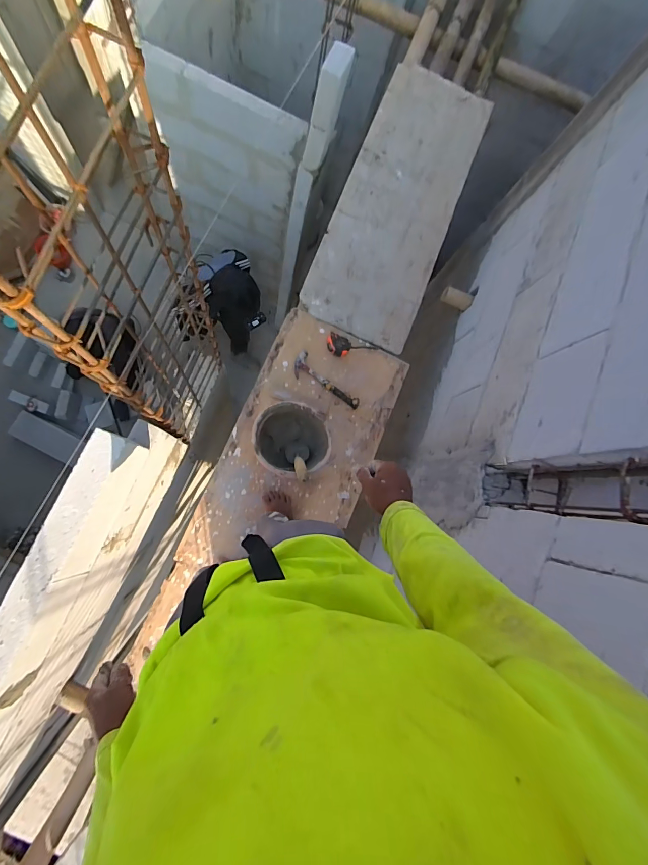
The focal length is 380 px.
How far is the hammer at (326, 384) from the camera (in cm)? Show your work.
Opposite edges: (296, 357), (354, 410)
Actual size across the view ≈ 27.2 cm
Size in pixels = √((354 − 296)² + (410 − 357)²) = 79 px
Depth = focal length × actual size ÷ size in pixels = 380 × 27.2 ÷ 79 = 130.8 cm
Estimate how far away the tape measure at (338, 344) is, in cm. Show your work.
Opposite edges: (326, 346), (353, 346)
Actual size across the view ≈ 9.2 cm
Size in pixels = 353 − 326 = 27 px
Depth = focal length × actual size ÷ size in pixels = 380 × 9.2 ÷ 27 = 129.5 cm
